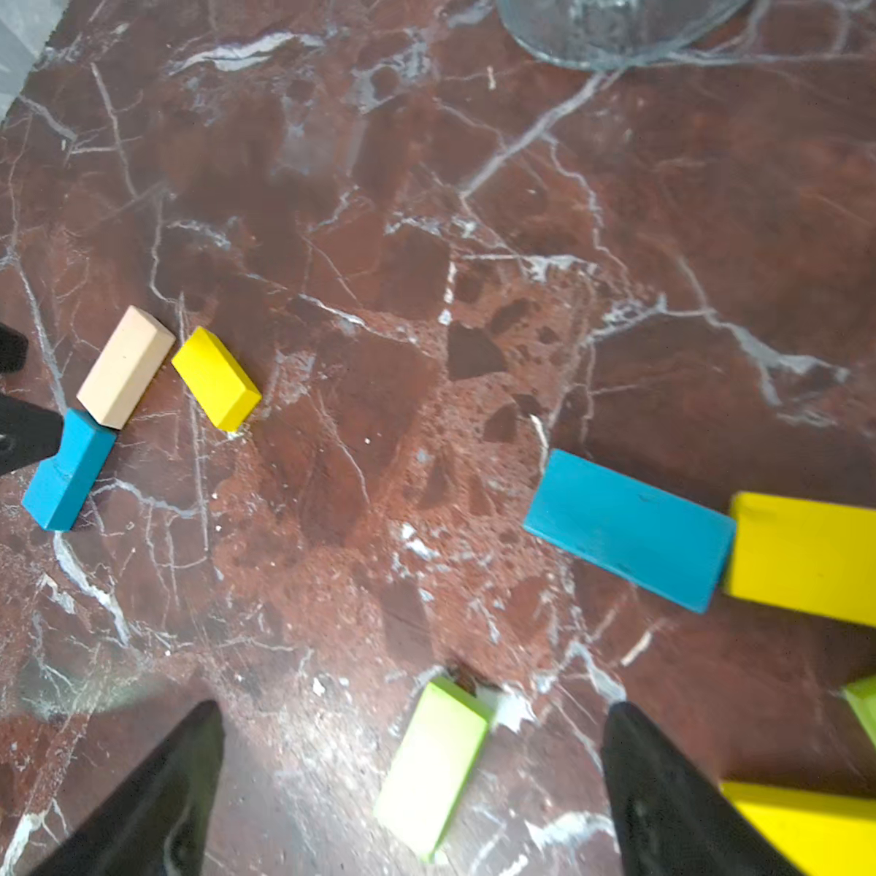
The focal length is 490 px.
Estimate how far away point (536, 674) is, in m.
0.179
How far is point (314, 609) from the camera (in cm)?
21.7
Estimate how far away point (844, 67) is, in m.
0.178
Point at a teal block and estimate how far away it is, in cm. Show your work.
Pixel: (628, 528)
Opposite edges: (613, 573), (649, 485)
Apparent size = √((649 − 613)² + (573 − 485)²) = 95 px
Physical size ≈ 3.0 cm
Distance from the camera = focal length × physical size / apparent size = 490 × 3.0 / 95 = 15.5 cm
